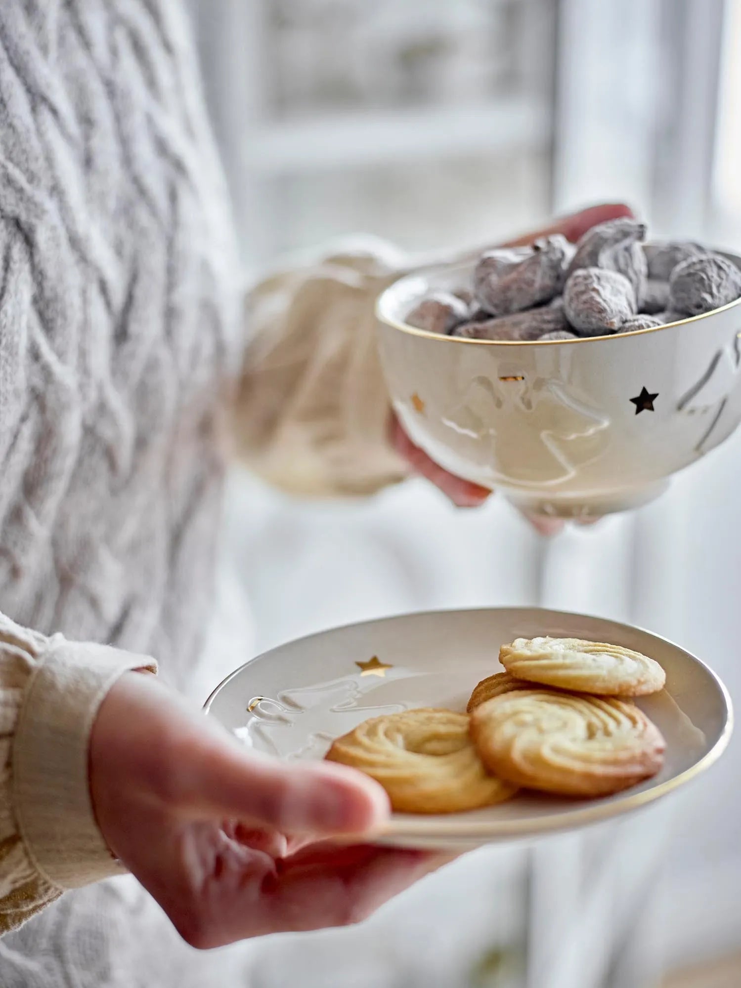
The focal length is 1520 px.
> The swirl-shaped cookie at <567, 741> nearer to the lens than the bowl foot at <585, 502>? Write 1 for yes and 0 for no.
1
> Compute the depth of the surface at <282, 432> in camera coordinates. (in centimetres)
The depth is 73.3 cm.
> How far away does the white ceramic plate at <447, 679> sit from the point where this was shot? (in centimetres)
I'd say 48.2 cm.
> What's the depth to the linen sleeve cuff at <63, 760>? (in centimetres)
The linen sleeve cuff at <63, 760> sits about 43.5 cm away.
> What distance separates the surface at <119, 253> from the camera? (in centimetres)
Around 60.9 cm.
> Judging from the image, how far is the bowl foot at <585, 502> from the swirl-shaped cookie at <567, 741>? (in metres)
I get 0.127 m.
